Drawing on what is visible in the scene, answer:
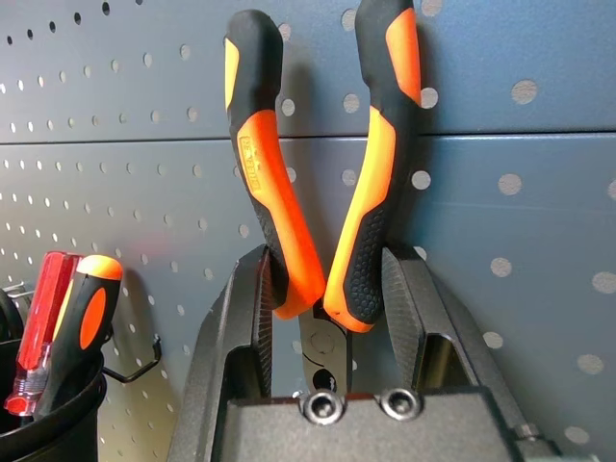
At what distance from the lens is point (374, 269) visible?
0.367ft

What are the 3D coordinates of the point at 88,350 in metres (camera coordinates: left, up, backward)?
(0.107, -0.060, -0.188)

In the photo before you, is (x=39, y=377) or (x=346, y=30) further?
(x=39, y=377)

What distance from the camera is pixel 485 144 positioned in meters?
0.11

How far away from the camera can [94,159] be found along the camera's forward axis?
0.21 m

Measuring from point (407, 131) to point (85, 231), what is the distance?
21.6 cm

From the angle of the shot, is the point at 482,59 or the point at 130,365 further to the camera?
the point at 130,365

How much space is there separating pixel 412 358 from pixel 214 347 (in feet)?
0.14

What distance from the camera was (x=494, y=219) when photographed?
0.11m

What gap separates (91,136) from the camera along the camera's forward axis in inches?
8.20

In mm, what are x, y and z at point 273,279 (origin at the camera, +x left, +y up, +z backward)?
(9, -15, -119)

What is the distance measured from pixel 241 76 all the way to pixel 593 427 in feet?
0.49

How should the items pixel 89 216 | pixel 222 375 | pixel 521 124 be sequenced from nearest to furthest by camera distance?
pixel 222 375 < pixel 521 124 < pixel 89 216

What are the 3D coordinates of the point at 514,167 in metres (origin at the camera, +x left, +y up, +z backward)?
(-0.061, 0.018, -0.108)

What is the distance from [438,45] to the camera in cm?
10.9

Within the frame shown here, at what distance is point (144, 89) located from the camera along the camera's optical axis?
0.18 meters

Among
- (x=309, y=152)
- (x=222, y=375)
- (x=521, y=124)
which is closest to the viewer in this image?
(x=222, y=375)

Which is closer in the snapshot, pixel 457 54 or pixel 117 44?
pixel 457 54

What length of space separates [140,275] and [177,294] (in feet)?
0.10

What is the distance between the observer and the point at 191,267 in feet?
0.64

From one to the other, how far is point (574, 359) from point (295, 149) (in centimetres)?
11.4

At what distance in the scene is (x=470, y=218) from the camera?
117 mm

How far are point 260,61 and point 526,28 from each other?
71 mm
